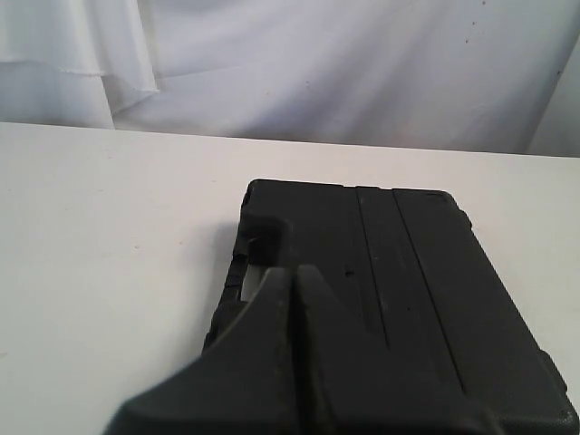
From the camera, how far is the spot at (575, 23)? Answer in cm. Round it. 77 cm
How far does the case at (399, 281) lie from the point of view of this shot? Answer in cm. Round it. 33 cm
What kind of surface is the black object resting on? A plain white, table-like surface.
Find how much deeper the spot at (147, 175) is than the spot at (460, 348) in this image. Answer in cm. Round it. 30 cm
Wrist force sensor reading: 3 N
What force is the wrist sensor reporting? The wrist force sensor reports 3 N.
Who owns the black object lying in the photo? The photo can't tell that.
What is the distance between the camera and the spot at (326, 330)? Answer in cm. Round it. 8 cm
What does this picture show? A black, case-like object with grooves on its top lies on a white surface in front of white draped fabric, with a blurry dark gripper in the foreground.
